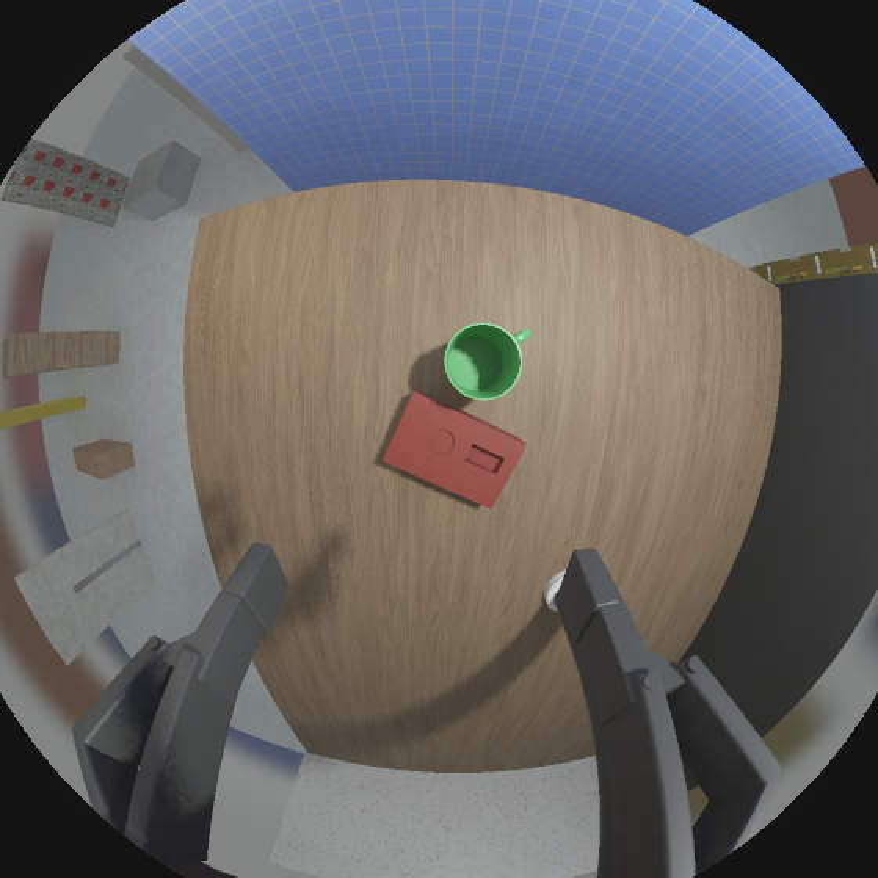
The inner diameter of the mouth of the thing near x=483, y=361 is 0.076 metres.
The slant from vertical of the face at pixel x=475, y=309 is 90°.
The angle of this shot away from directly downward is 13°.
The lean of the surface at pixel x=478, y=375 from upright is 90°.
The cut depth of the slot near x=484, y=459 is 0.015 metres.
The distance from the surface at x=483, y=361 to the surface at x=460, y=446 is 0.115 metres.
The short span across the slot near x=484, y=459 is 0.024 metres.
